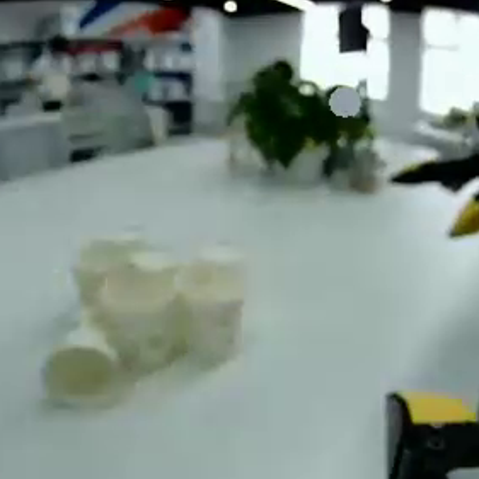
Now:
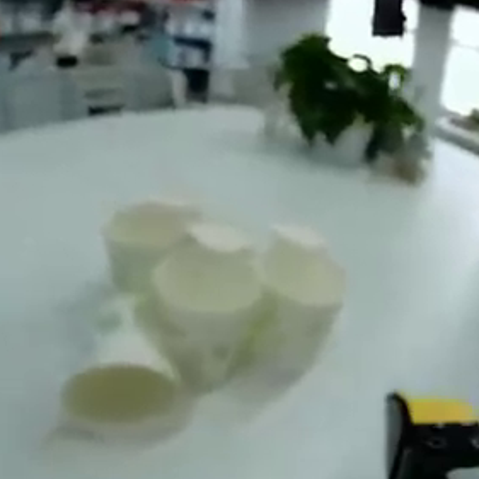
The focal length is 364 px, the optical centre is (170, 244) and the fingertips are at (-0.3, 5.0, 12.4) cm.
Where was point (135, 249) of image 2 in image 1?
[90, 275]
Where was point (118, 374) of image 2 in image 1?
[77, 354]
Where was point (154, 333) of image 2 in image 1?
[103, 330]
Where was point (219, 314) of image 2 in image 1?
[143, 313]
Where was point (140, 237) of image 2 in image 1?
[93, 267]
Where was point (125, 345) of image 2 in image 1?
[79, 336]
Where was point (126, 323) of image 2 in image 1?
[83, 324]
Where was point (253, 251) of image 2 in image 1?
[177, 268]
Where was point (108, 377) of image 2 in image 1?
[70, 356]
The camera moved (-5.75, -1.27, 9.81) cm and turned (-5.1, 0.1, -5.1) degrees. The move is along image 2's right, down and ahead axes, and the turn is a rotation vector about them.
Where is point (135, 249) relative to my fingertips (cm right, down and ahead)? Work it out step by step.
Same point in image 1: (90, 275)
Lens distortion: small
With the camera's turn undone = (90, 275) rotated by (5.1, -0.1, 5.1) degrees = (89, 235)
Disparity in x = 89 − 135 = -46 px
Pixels from centre = 89 − 170 = -81 px
Depth = (focal length × move right − pixels from centre × move ahead) ÷ disparity = (364 × (-5.75) − (-81) × 9.81) ÷ (-46) = (-2093 − (-794.61)) ÷ (-46) = -1298.39 ÷ (-46) = 28.2 cm
Right of the camera = (x − centre x) × depth ÷ focal length = (135 − 170) × 28.2 ÷ 364 = -2.7 cm
Down from the camera = (y − centre y) × depth ÷ focal length = (249 − 244) × 28.2 ÷ 364 = 0.4 cm
From the fingertips = (right, down, depth) − fingertips = (-2.7, 0.4, 28.2) − (-0.3, 5.0, 12.4) = (-2.4, -4.6, 15.8) cm
Between the fingers? no
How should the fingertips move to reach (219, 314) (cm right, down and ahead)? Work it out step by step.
Same point in image 1: (143, 313)
Lens distortion: small
With the camera's turn undone = (143, 313) rotated by (5.1, -0.1, 5.1) degrees = (138, 277)
Disparity in x = 138 − 219 = -81 px
Pixels from centre = 138 − 170 = -32 px
Depth = (focal length × move right − pixels from centre × move ahead) ÷ disparity = (364 × (-5.75) − (-32) × 9.81) ÷ (-81) = (-2093 − (-313.92)) ÷ (-81) = -1779.08 ÷ (-81) = 22.0 cm
Right of the camera = (x − centre x) × depth ÷ focal length = (219 − 170) × 22.0 ÷ 364 = 3.0 cm
Down from the camera = (y − centre y) × depth ÷ focal length = (314 − 244) × 22.0 ÷ 364 = 4.2 cm
From the fingertips = (right, down, depth) − fingertips = (3.0, 4.2, 22.0) − (-0.3, 5.0, 12.4) = (3.3, -0.8, 9.6) cm
Between the fingers? no
